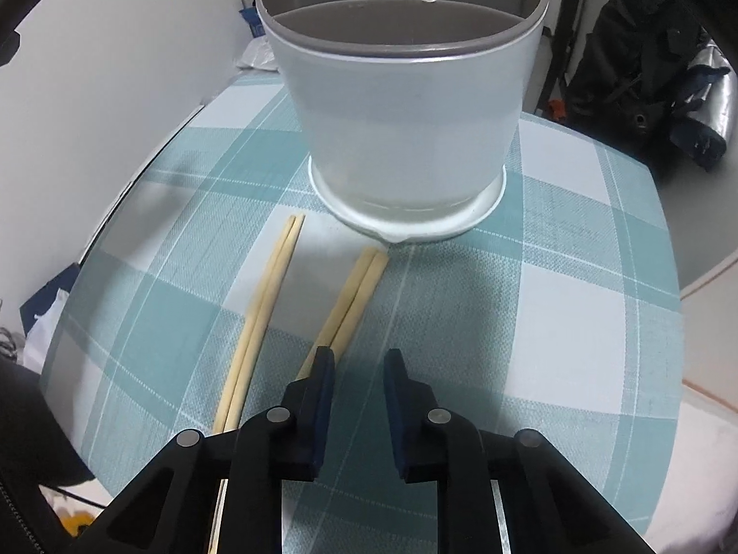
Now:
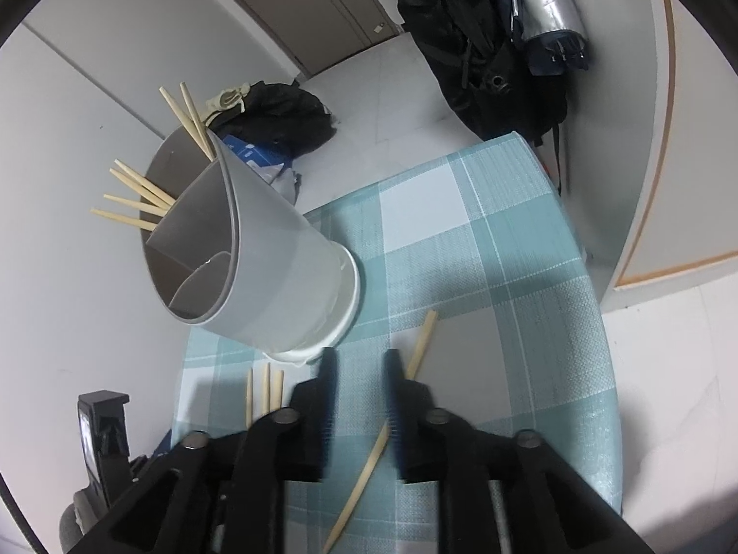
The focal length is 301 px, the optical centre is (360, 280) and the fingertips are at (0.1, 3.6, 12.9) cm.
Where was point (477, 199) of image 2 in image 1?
[617, 192]
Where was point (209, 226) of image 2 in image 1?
out of view
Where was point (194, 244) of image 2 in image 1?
out of view
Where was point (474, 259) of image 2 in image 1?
[612, 241]
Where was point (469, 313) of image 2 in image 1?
[602, 288]
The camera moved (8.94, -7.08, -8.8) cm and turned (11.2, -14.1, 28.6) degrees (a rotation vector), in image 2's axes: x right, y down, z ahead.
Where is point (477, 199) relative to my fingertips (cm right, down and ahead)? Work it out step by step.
Same point in image 1: (617, 192)
Lens distortion: too large to triangulate
Depth ~ 22.1 cm
Right of the camera ~ 9.3 cm
Down from the camera ~ -6.5 cm
Offset = (right, down, depth) - fingertips = (9.3, -6.5, 22.1) - (0.1, 3.6, 12.9) = (9.2, -10.1, 9.2) cm
Between the fingers? no
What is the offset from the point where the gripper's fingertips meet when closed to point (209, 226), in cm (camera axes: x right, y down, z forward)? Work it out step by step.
Same point in image 1: out of view, so can't triangulate
Depth ~ 19.0 cm
Right of the camera ~ -10.7 cm
Down from the camera ~ -3.8 cm
Offset = (right, down, depth) - fingertips = (-10.7, -3.8, 19.0) - (0.1, 3.6, 12.9) = (-10.8, -7.4, 6.1) cm
Between the fingers? no
